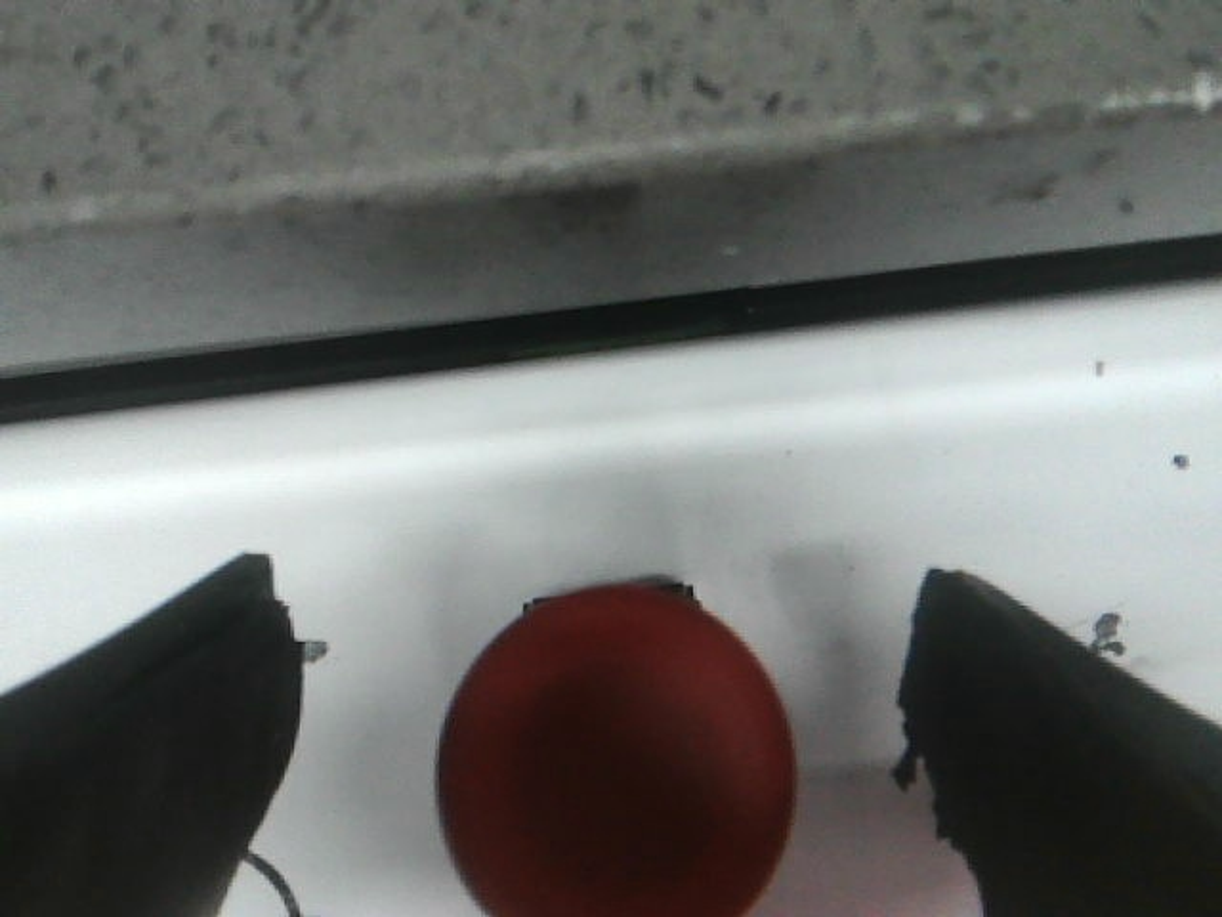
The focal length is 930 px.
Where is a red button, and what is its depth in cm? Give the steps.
Pixel: (617, 759)
Opposite edges: (440, 751), (793, 751)
Apparent size = 793 - 440 = 353 px
Physical size ≈ 3.9 cm
Depth = focal length * physical size / apparent size = 930 * 3.9 / 353 = 10.3 cm
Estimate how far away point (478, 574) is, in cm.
17.9
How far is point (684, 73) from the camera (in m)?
0.09
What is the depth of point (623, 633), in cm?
10.4
